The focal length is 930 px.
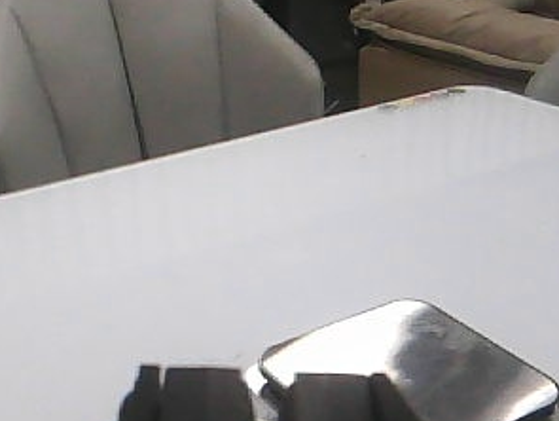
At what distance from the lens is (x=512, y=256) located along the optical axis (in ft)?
2.532

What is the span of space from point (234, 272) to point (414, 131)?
0.384 meters

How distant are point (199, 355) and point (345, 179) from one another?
344 millimetres

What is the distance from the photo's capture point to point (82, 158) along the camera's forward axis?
1.256m

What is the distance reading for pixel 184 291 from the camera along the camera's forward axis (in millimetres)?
734

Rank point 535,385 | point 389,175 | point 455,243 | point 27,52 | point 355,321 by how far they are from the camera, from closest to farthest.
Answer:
point 535,385, point 355,321, point 455,243, point 389,175, point 27,52

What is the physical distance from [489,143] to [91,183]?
43.1 centimetres

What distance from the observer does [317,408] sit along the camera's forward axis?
0.355 feet

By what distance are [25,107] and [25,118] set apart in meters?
0.016

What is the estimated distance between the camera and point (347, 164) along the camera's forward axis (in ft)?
3.206

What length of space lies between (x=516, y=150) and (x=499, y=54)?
0.797 metres

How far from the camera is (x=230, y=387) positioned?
10.9 centimetres

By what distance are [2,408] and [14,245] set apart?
0.814 ft

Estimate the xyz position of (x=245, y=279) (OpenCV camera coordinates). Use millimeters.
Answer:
(-28, 56, 748)

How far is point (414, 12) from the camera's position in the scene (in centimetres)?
197.8

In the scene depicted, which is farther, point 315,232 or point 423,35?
point 423,35

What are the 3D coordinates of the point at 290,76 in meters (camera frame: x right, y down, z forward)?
(0.016, -0.185, 1.289)

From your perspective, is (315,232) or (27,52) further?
(27,52)

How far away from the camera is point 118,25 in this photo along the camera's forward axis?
1291 mm

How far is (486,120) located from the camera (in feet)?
3.579

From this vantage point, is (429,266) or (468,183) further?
(468,183)

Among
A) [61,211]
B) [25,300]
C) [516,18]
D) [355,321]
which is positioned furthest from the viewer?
[516,18]

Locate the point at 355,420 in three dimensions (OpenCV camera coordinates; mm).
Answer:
(9, 24, 106)
